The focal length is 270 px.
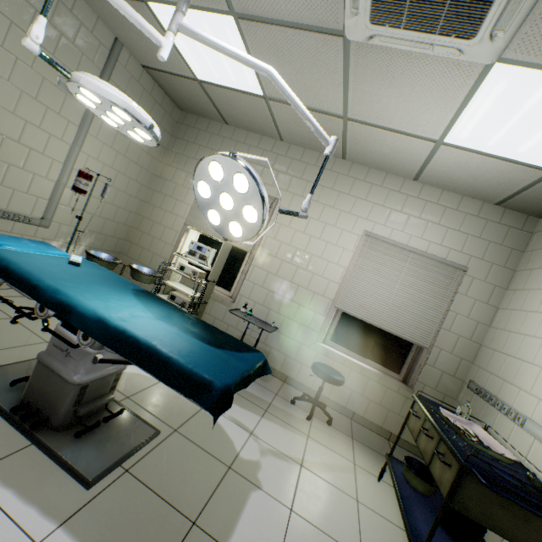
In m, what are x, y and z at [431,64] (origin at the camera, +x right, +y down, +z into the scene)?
(1.17, -1.51, 1.98)

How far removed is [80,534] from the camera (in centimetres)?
125

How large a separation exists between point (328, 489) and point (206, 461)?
1042 mm

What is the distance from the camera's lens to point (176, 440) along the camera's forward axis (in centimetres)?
202

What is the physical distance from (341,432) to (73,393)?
2.81 metres

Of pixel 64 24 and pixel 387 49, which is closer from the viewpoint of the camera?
pixel 387 49

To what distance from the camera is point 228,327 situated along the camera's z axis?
420cm

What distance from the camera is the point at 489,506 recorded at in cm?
152

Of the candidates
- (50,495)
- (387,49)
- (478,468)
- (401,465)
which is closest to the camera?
(50,495)

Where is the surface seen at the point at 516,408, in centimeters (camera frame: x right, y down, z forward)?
(219, 123, 242)

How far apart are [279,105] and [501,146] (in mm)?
2324

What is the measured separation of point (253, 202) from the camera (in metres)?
1.74

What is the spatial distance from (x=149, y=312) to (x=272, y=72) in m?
1.80

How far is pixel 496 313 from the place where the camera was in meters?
3.32

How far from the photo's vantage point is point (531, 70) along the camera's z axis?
1.74 metres

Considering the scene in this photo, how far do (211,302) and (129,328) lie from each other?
9.57 feet

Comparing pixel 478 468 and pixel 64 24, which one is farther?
pixel 64 24

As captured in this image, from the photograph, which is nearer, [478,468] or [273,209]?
[478,468]

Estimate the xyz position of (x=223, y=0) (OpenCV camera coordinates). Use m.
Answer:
(-0.39, -2.19, 2.20)

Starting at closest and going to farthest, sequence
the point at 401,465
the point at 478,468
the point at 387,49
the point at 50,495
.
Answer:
1. the point at 50,495
2. the point at 478,468
3. the point at 387,49
4. the point at 401,465

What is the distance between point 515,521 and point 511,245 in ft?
9.89

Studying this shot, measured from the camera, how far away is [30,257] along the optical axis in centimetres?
181

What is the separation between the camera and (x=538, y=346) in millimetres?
2479
